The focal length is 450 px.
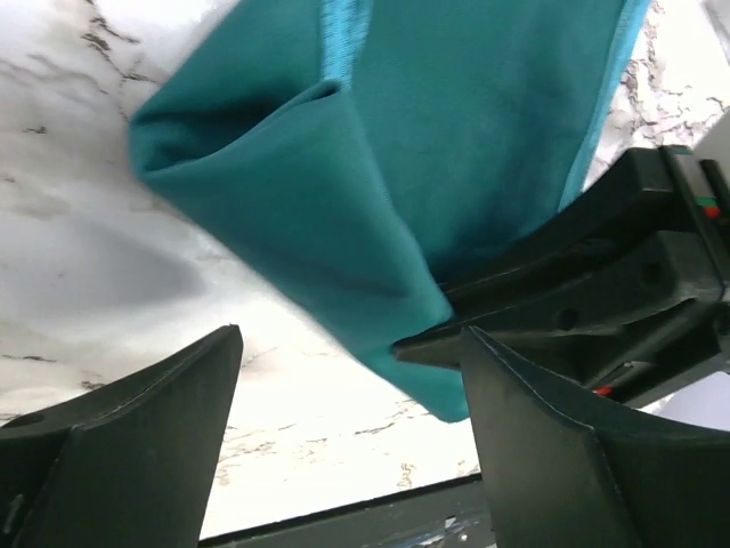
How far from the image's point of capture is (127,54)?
0.374ft

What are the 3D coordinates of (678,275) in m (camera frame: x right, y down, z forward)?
(0.086, -0.001, 0.123)

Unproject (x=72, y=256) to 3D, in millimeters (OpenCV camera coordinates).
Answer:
(-88, -7, 131)

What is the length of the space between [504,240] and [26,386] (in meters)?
0.209

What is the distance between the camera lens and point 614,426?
0.220 ft

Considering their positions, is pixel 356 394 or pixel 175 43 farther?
pixel 356 394

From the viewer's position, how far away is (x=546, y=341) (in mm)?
180

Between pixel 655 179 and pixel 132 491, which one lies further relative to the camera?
pixel 655 179

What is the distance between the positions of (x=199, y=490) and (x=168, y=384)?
3.5 centimetres

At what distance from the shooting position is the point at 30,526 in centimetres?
6.1

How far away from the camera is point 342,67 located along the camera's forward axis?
0.143m

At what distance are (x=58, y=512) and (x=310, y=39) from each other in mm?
128

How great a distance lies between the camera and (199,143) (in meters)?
0.132

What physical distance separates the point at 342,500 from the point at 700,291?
249 millimetres

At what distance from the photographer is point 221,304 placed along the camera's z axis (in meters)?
0.167

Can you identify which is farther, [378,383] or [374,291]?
[378,383]

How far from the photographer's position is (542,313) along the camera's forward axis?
0.164 metres

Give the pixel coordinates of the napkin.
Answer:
(376,171)
